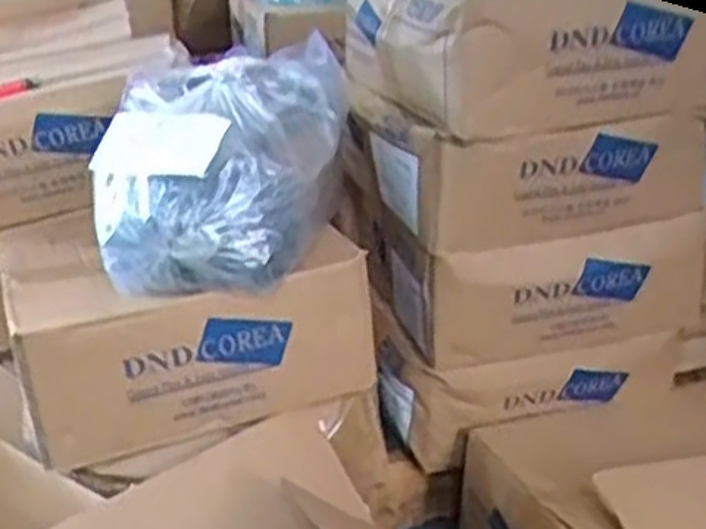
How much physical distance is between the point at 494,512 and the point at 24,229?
0.604 metres

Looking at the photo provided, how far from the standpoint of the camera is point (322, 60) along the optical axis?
1023 millimetres

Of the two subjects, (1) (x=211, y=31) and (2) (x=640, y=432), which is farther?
(1) (x=211, y=31)

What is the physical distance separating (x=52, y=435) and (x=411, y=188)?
424 millimetres

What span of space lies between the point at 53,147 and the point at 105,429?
1.203ft

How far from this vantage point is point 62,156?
3.685 ft

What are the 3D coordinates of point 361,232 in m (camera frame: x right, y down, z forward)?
(0.010, -0.041, 1.278)

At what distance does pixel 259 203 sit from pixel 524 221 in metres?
0.289

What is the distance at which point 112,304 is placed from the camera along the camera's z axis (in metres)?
0.917

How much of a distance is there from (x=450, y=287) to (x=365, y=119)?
213 millimetres

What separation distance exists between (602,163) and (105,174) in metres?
0.509

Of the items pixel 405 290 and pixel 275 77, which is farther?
pixel 405 290

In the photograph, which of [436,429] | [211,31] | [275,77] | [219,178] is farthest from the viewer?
[211,31]

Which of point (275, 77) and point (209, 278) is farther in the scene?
point (275, 77)

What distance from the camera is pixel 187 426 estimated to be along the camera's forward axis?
3.062 feet

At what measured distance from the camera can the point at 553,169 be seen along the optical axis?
1.008 meters

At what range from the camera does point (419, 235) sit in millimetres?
1038

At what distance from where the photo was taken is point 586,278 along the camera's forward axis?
103.3 cm

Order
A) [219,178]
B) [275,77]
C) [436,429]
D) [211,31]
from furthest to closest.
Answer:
[211,31]
[436,429]
[275,77]
[219,178]

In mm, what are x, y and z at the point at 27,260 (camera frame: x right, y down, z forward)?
(-338, -4, 1040)

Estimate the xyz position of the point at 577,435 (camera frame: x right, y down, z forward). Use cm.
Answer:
(25.4, 19.4, 112.0)

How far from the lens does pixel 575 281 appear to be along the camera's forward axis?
1.037 meters

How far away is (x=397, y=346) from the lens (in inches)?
43.35
